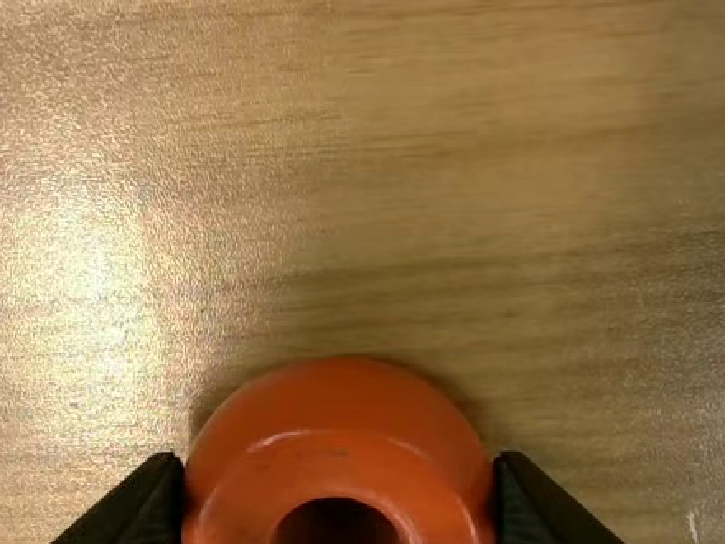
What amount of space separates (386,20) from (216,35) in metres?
0.022

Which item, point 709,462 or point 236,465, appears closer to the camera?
point 236,465

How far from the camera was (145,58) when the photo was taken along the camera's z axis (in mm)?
84

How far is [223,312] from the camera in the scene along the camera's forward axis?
3.71 inches

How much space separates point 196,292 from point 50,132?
0.030 m

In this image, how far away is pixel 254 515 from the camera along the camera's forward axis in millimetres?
80

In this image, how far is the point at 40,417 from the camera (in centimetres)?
10.0

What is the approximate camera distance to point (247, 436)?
0.080 meters

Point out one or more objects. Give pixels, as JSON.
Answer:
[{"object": "orange ring", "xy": [335, 414]}]

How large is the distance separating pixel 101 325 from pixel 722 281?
0.296 feet

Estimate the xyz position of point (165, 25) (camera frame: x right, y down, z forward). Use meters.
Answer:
(-0.026, -0.033, 0.082)

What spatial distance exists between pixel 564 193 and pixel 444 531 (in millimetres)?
47

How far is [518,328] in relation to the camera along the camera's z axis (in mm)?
94

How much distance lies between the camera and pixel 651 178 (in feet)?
0.286

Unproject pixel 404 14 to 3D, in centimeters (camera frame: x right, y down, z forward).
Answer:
(0.5, -3.3, 8.2)

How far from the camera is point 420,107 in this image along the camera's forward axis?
0.085 m
